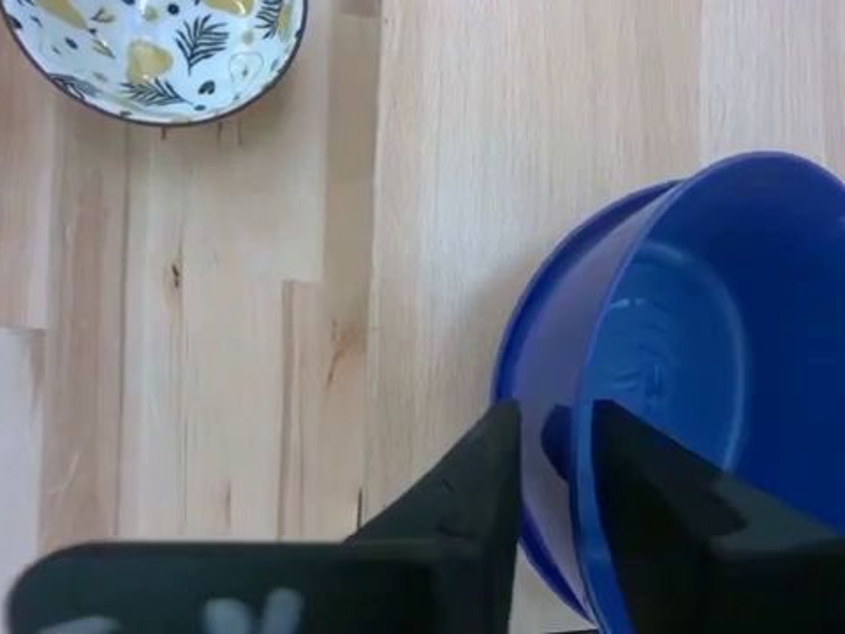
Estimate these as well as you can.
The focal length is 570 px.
I need to center on the patterned bowl @ (168, 62). Shift left or right? -> left
Which way and how far, horizontally and vertically, to line the fingers up with the top blue bowl @ (712, 309)? In cm, please. Leave out the unit. Use signs: + is right and up. -> +4.6, +0.5
How should the TCP move vertically in its camera image, up or down, to point straight at the patterned bowl @ (168, 62)? -> up
Along the gripper's pointing direction, how far is the fingertip plane from the top blue bowl @ (712, 309)? In cm, please. Leave out the unit. -> 4.9
